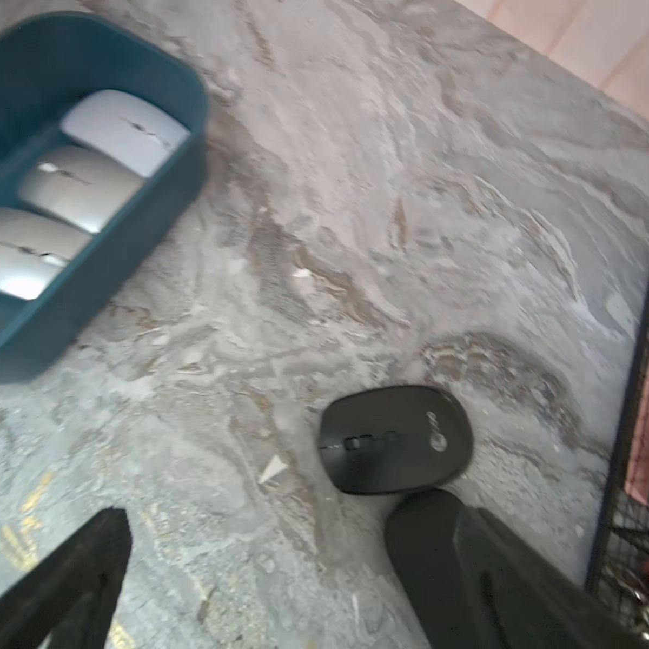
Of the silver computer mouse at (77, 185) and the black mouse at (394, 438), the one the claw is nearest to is the black mouse.
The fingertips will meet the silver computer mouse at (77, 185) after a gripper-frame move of 159 mm left, 51 mm up and 208 mm forward.
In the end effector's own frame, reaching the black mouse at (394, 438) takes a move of 56 mm right, 66 mm down and 100 mm forward.
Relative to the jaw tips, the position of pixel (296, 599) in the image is lower.
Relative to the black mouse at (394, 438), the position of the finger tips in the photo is lower.
